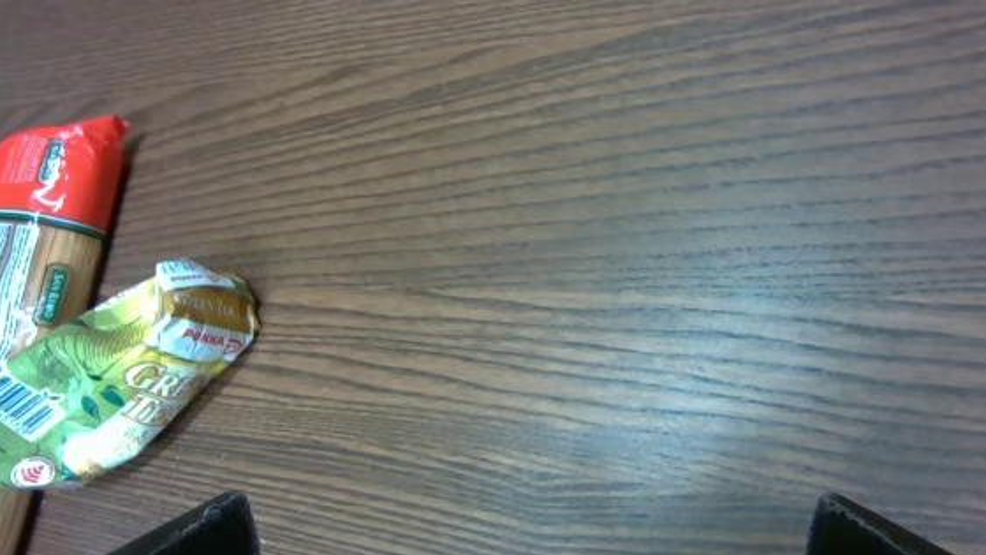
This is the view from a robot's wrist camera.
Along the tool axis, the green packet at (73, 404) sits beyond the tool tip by 5.5 in.
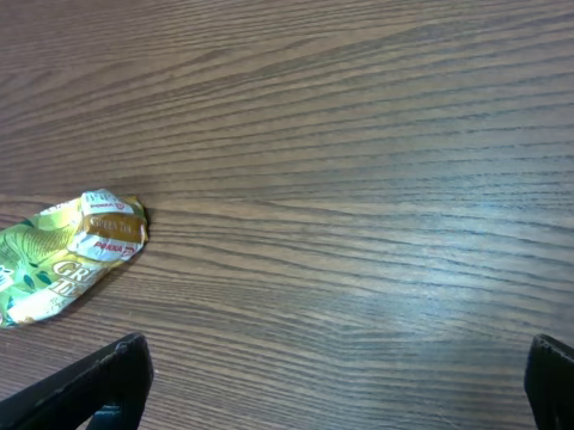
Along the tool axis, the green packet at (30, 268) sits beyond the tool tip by 5.5 in.
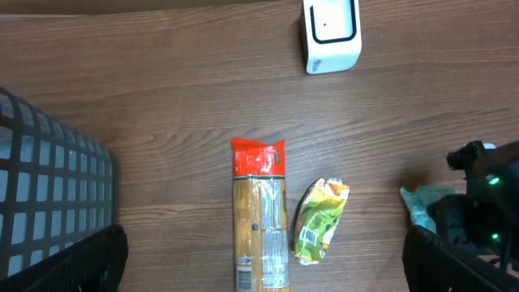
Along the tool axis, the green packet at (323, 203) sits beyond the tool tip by 10.0 in.
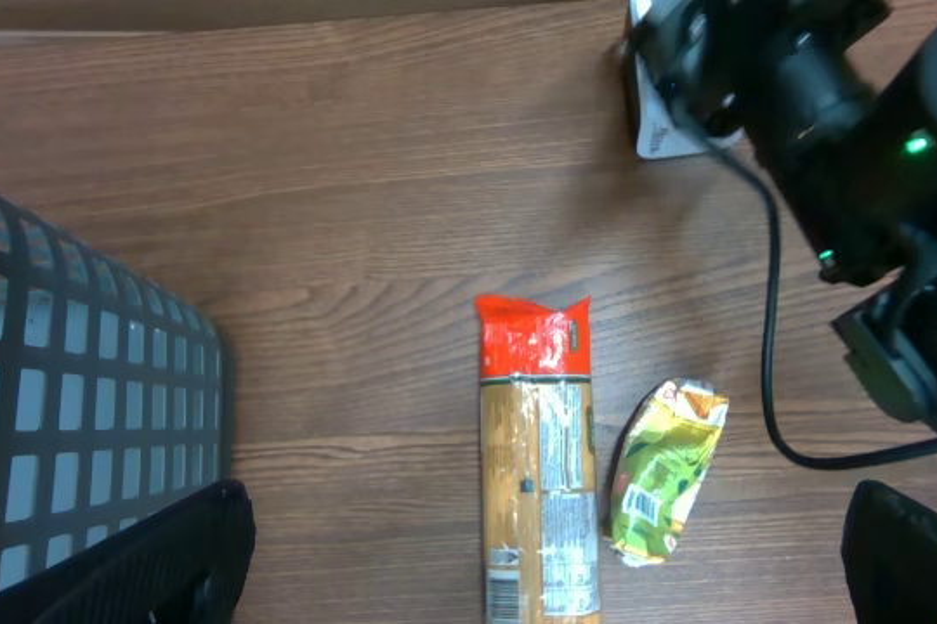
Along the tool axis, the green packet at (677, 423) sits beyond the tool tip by 10.2 in.
